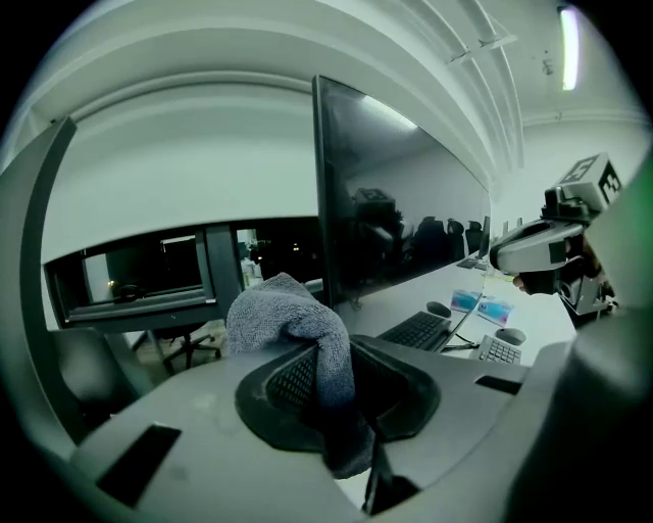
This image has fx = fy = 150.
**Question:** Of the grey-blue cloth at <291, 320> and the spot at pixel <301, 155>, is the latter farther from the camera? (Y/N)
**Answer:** Y.

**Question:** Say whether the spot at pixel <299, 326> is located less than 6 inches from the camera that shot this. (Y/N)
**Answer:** Y.

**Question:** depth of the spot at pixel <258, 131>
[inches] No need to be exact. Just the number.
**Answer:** 16

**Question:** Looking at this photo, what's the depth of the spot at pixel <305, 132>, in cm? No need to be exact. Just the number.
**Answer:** 48

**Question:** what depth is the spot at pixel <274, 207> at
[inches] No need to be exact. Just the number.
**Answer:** 19

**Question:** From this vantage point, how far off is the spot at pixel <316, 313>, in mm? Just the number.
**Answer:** 96

